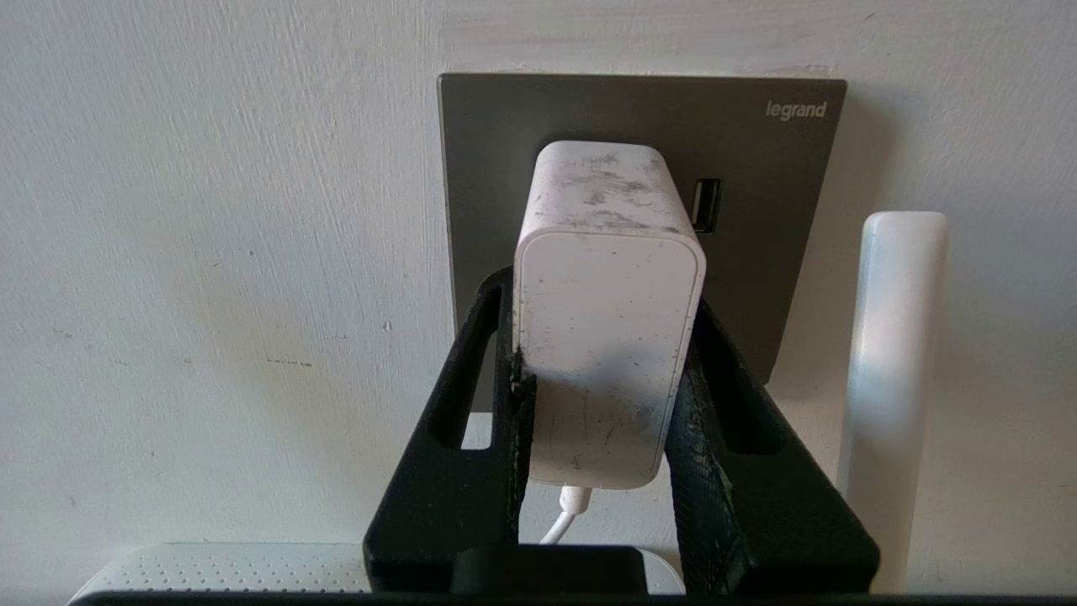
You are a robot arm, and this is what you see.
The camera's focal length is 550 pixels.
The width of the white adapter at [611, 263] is 3 centimetres.
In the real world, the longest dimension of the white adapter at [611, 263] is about 7 centimetres.
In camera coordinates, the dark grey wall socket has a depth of 12 centimetres.
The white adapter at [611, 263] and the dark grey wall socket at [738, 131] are 6 centimetres apart.
